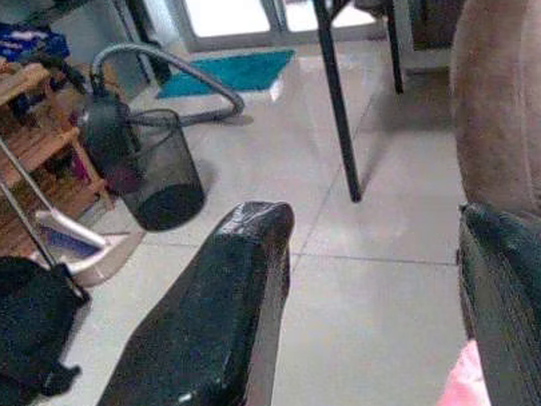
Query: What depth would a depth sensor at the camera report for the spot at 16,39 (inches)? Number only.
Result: 63.8
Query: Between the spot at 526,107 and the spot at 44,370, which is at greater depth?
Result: spot at 44,370
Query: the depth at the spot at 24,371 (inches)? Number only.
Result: 44.0
